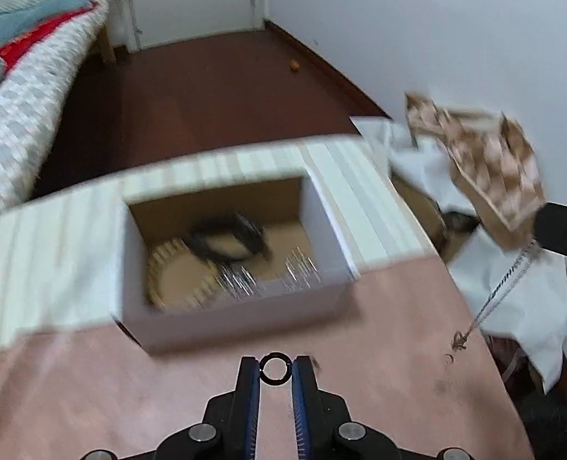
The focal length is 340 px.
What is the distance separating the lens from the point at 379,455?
58 mm

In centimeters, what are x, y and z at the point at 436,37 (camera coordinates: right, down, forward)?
(46.3, -60.6, 84.9)

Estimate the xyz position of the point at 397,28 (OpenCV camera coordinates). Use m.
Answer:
(0.396, -0.720, 0.996)

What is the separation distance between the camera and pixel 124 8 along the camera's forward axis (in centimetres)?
163.7

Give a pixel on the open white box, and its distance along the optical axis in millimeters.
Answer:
[237, 308], 241 millimeters

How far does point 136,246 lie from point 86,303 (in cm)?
8.0

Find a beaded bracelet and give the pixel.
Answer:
(171,275)

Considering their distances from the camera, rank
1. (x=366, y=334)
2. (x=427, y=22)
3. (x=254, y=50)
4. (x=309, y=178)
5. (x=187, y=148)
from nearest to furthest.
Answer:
(x=366, y=334)
(x=309, y=178)
(x=427, y=22)
(x=187, y=148)
(x=254, y=50)

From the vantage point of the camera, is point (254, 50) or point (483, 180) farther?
point (254, 50)

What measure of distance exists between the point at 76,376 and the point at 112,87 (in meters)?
1.738

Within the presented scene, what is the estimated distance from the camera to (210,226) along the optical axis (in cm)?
33.2

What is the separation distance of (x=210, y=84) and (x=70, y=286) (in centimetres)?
142.6

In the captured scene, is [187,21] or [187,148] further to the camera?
[187,21]

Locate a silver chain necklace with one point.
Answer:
(500, 289)

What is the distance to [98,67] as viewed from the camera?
177.8 cm

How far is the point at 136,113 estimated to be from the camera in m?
1.342

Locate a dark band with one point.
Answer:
[226, 239]

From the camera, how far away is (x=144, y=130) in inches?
49.21

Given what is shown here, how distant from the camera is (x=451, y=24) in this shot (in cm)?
76.4

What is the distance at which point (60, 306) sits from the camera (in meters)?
0.280

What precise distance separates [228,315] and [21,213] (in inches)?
14.01
